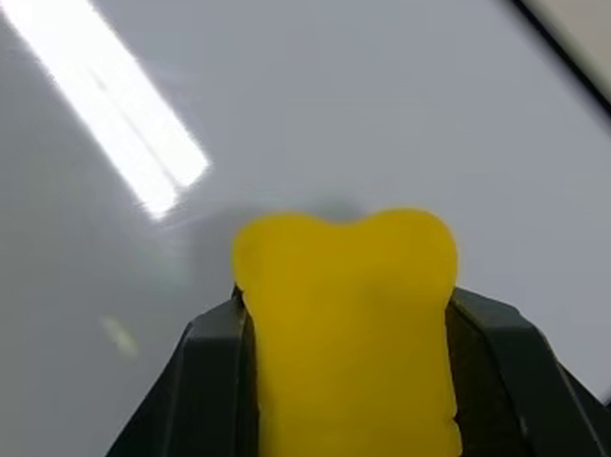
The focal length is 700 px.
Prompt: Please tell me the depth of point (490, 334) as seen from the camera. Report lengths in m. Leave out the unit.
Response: 0.080

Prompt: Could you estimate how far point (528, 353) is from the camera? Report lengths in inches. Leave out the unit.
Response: 3.1

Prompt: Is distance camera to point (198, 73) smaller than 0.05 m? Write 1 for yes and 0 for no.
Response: 0

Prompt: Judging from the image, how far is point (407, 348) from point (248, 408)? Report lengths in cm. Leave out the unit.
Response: 2.4

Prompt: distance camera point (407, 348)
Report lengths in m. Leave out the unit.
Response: 0.089

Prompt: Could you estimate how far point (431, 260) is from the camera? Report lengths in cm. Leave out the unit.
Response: 9.8

